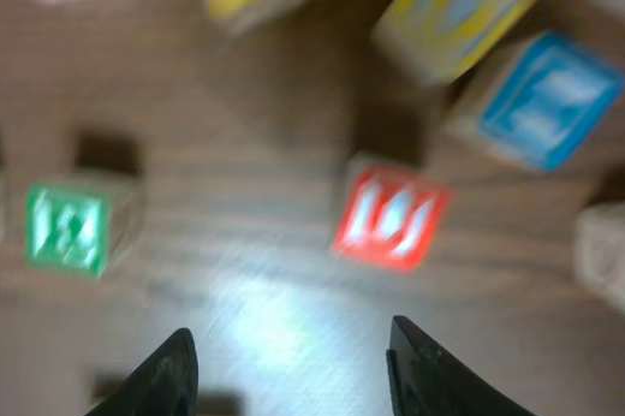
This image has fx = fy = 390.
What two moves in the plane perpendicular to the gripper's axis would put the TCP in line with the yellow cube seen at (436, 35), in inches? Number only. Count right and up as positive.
[2, 3]
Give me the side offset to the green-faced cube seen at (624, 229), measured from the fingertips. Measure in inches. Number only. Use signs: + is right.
5
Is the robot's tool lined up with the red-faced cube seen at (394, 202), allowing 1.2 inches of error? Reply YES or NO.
NO
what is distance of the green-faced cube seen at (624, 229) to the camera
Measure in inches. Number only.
5
